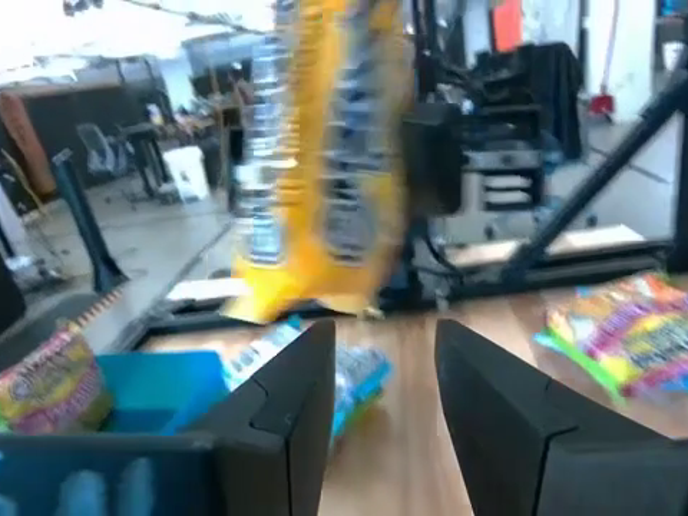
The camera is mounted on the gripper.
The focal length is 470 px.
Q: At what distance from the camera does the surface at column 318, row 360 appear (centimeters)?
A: Depth: 8.2 cm.
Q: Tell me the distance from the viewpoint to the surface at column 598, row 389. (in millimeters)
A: Depth: 411 mm.
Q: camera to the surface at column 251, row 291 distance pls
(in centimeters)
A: 13.8 cm or so.
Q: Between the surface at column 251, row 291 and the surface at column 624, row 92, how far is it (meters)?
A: 6.038 m
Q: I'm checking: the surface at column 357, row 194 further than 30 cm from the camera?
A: no
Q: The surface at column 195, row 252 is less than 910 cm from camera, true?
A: yes
